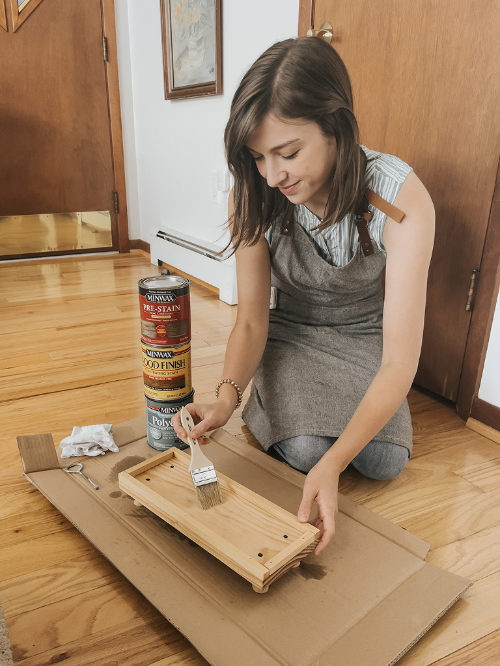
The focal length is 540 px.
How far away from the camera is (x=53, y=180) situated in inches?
112

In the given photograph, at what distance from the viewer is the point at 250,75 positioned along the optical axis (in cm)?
85

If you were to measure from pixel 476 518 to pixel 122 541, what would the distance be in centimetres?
62

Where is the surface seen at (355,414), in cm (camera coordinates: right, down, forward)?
(17, 13, 86)

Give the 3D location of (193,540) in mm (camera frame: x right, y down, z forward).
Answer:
(-86, 315, 823)

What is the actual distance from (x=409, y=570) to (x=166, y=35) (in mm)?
2404

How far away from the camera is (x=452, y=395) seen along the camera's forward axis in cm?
138

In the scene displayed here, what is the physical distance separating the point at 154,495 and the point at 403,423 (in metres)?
0.52

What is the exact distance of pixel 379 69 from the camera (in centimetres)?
142

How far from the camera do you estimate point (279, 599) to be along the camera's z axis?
76cm

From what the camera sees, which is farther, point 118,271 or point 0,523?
point 118,271

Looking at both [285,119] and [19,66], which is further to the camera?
[19,66]

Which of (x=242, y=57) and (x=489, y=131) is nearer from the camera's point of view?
(x=489, y=131)

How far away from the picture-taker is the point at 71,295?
2299 millimetres

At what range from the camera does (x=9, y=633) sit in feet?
2.38

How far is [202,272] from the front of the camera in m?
2.37

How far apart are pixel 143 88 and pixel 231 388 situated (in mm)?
2288

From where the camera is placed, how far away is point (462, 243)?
1.28 m

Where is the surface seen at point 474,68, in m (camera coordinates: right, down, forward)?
(0.49, -0.58, 1.19)

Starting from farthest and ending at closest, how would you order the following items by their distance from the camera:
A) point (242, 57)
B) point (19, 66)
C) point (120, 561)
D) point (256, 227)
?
point (19, 66), point (242, 57), point (256, 227), point (120, 561)

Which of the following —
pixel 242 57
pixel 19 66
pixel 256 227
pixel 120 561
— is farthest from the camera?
pixel 19 66

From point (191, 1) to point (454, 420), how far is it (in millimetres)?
1941

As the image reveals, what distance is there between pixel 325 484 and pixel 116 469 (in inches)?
18.5
